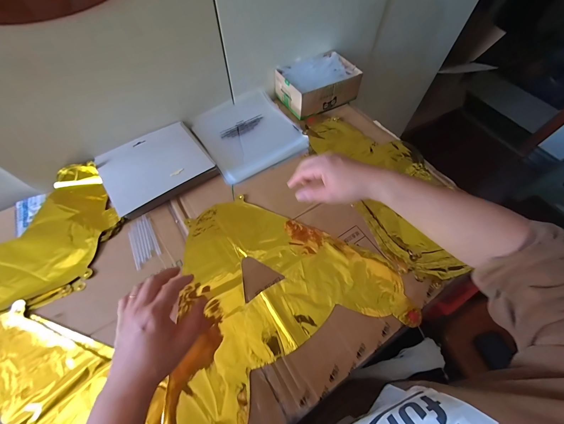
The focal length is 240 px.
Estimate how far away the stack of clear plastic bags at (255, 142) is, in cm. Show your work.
Endpoints: (209, 155), (288, 117)
True size ≈ 20.4 cm
Size in pixels = √((288 − 209)² + (155 − 117)²) = 88 px
Distance = focal length × true size ÷ size in pixels = 240 × 20.4 ÷ 88 = 55.6 cm
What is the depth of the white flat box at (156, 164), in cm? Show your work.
Endpoints: (107, 193), (201, 143)
True size ≈ 21.9 cm
Size in pixels = √((201 − 107)² + (193 − 143)²) = 106 px
Distance = focal length × true size ÷ size in pixels = 240 × 21.9 ÷ 106 = 49.6 cm
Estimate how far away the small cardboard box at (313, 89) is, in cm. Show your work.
Endpoints: (277, 98), (361, 71)
True size ≈ 22.1 cm
Size in pixels = √((361 − 277)² + (98 − 71)²) = 88 px
Distance = focal length × true size ÷ size in pixels = 240 × 22.1 ÷ 88 = 60.3 cm
